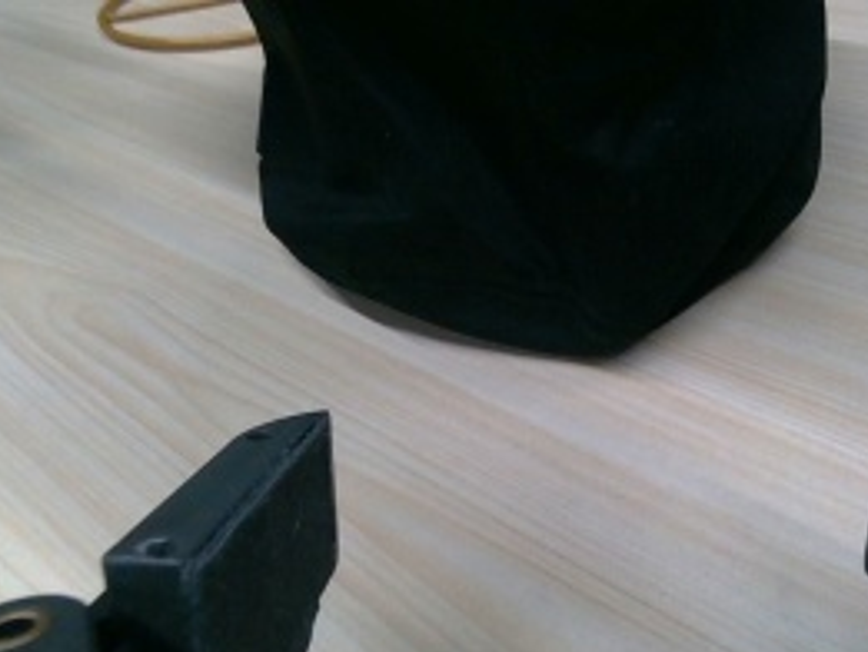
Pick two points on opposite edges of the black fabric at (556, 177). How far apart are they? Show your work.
True span ≈ 16.0 cm
Edges: (264, 177), (813, 177)
Apparent span = 813 - 264 = 549 px
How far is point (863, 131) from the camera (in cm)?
27.2
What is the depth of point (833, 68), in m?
0.313
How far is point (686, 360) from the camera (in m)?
0.189
